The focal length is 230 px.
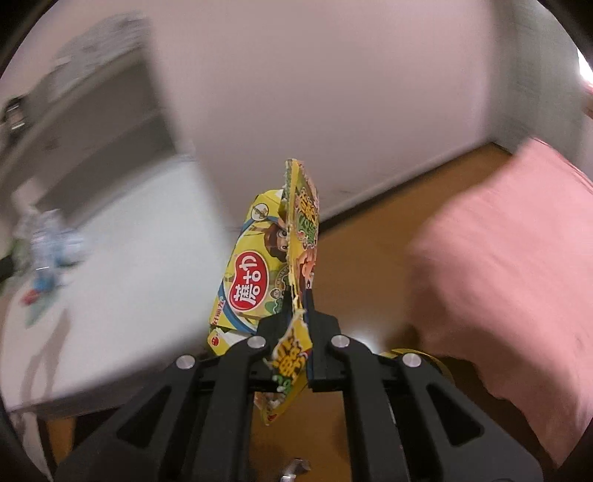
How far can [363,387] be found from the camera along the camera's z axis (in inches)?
2.37

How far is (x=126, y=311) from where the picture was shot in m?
0.165

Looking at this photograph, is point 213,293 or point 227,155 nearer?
point 213,293

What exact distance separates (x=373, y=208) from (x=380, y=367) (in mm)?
1159

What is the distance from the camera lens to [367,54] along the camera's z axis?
2.082ft

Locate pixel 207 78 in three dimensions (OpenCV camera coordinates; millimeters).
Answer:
(-252, -463, 477)

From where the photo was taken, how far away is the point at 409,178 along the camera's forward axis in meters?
1.209

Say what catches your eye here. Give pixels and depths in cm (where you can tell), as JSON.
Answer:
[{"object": "pink bed cover", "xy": [519, 260]}, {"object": "torn yellow snack box", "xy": [271, 260], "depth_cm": 14.8}, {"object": "white wall", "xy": [334, 93], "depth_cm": 69.1}]

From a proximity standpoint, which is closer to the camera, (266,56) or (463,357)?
(463,357)

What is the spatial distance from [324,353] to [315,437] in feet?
2.268

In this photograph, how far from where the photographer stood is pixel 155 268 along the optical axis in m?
0.199

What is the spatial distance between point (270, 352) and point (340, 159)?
0.915 meters

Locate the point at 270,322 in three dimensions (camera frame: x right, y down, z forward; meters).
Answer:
(-0.013, 0.036, 0.099)

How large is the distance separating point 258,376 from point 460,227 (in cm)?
54.7

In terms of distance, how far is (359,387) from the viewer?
6.1 centimetres

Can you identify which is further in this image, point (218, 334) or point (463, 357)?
point (463, 357)

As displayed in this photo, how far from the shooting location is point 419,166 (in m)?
1.197

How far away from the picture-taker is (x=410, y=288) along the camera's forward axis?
53.4 cm
